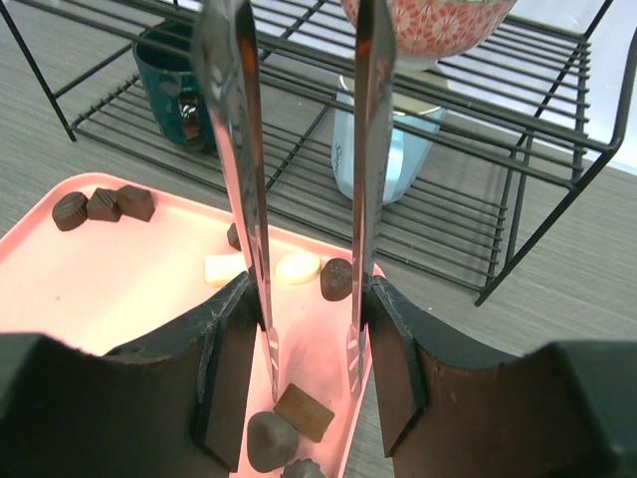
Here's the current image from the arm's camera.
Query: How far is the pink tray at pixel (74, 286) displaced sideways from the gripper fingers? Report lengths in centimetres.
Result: Left by 18.9 cm
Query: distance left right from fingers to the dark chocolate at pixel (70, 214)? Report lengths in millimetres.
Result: Left by 207 mm
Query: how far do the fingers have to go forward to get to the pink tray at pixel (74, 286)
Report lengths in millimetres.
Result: 81 mm
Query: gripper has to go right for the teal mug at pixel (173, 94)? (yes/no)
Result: No
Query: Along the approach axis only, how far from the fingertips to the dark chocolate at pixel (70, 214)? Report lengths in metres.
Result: 0.140 m
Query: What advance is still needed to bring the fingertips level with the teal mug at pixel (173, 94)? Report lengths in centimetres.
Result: 21.6 cm
